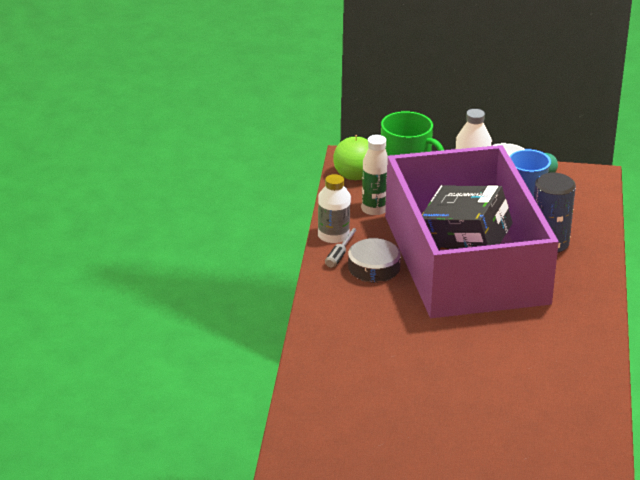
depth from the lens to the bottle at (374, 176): 3.1 metres
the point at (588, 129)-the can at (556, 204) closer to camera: The can at (556, 204)
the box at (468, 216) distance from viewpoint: 2.9 metres
